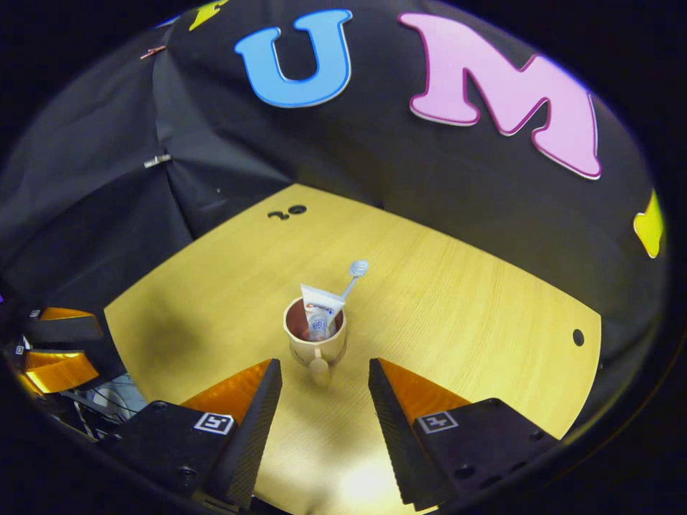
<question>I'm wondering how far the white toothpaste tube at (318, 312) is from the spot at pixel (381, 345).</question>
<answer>166 mm.</answer>
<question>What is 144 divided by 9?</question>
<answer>144 divided by 9 is 16.</answer>
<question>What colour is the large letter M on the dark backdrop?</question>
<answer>The letter M is pink.</answer>
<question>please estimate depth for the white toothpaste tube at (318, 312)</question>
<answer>241 mm.</answer>
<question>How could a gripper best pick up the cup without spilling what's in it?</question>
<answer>Grip it firmly and keep it upright.</answer>
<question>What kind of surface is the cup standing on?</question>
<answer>A light wood-look tabletop.</answer>
